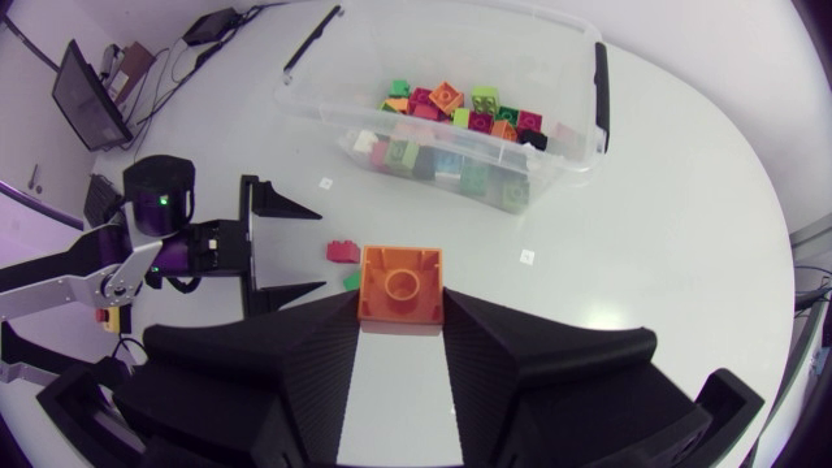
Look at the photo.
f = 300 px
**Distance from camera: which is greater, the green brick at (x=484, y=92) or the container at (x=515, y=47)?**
The green brick, I'd say.

